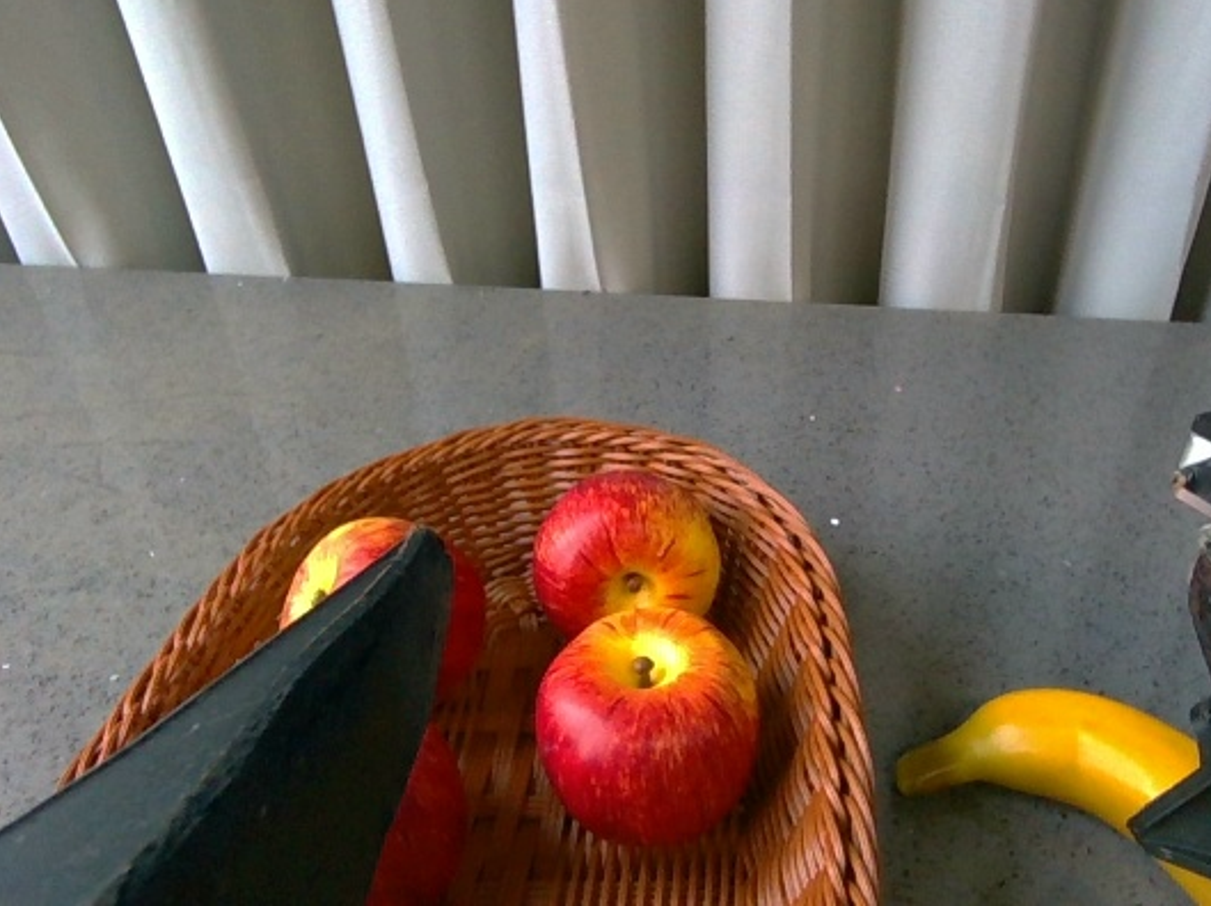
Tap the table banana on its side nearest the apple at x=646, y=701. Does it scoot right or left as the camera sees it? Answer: right
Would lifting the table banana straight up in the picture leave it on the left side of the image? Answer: no
